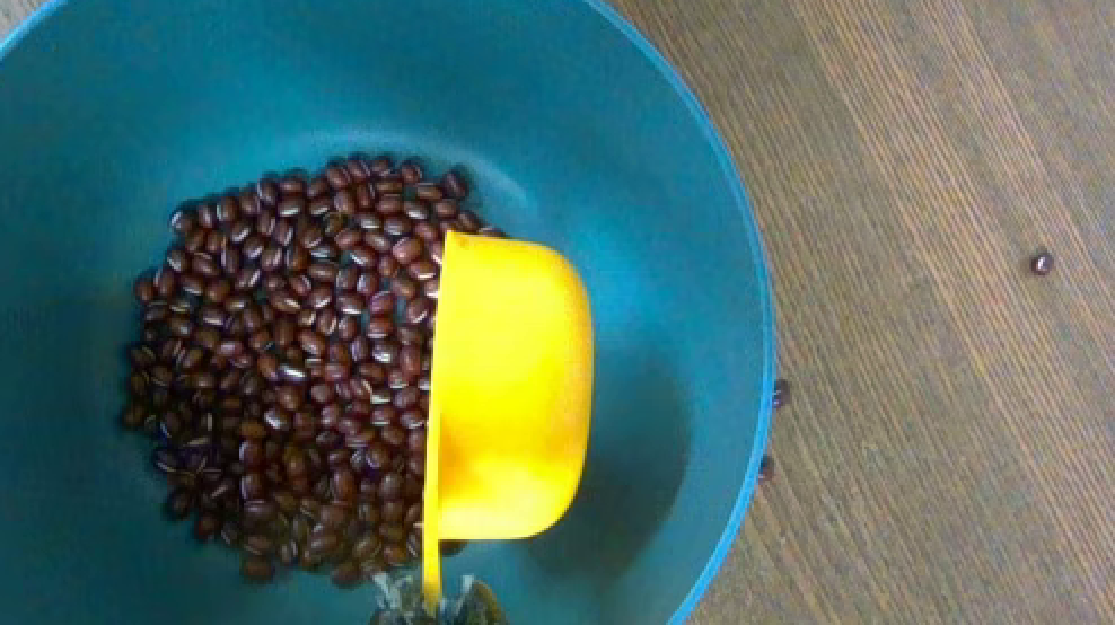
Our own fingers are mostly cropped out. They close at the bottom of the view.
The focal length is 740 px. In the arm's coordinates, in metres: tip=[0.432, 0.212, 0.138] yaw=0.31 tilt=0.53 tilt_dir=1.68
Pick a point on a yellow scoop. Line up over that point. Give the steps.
Yellow scoop: at (508, 418)
Going straight down, the gripper lands at: (407, 514)
Error right in the picture: about 0.014 m
Error up in the picture: about 0.026 m
Picture right, in the arm's axes = (cos(yaw), sin(yaw)) = (cos(0.31), sin(0.31)) = (0.952, 0.305)
Picture up, in the arm's axes = (-sin(yaw), cos(yaw)) = (-0.305, 0.952)
Move = error right * picture right + error up * picture up = 0.014 * (0.952, 0.305) + 0.026 * (-0.305, 0.952) = (0.005, 0.029) m
New position = tip + move = (0.432, 0.212) + (0.005, 0.029) = (0.437, 0.241) m
Distance to move = sqrt(0.005^2 + 0.029^2) = 0.029 m
Lined up already (within 0.02 m)? 0.029 >= 0.02, so no
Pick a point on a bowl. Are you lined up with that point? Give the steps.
Bowl: at (233, 59)
Going straight down, the gripper lands at: (407, 514)
Error right in the picture: about -0.043 m
Error up in the picture: about 0.108 m
Picture right, in the arm's axes = (cos(yaw), sin(yaw)) = (cos(0.31), sin(0.31)) = (0.952, 0.305)
Picture up, in the arm's axes = (-sin(yaw), cos(yaw)) = (-0.305, 0.952)
Move = error right * picture right + error up * picture up = -0.043 * (0.952, 0.305) + 0.108 * (-0.305, 0.952) = (-0.074, 0.090) m
New position = tip + move = (0.432, 0.212) + (-0.074, 0.090) = (0.358, 0.302) m
Distance to move = sqrt((-0.074)^2 + 0.090^2) = 0.117 m
Lined up (within 0.02 m)? 0.117 >= 0.02, so no
